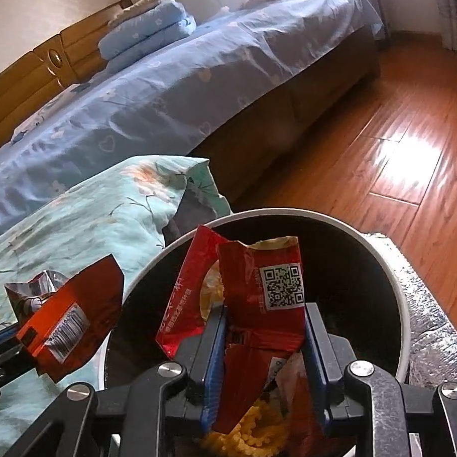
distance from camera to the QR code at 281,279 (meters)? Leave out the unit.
0.108
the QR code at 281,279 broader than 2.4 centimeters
No.
